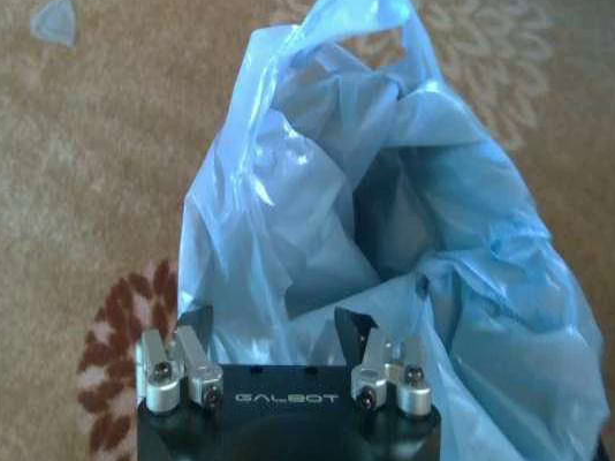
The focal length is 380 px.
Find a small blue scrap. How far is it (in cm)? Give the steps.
Location: (54, 21)
Endpoints: (30, 19), (76, 19)
Apparent size = 76 − 30 = 46 px
Actual size ≈ 5.9 cm
Depth = focal length × actual size ÷ apparent size = 380 × 5.9 ÷ 46 = 48.7 cm
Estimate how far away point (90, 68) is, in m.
0.487
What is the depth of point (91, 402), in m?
0.417
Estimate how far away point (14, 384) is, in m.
0.411
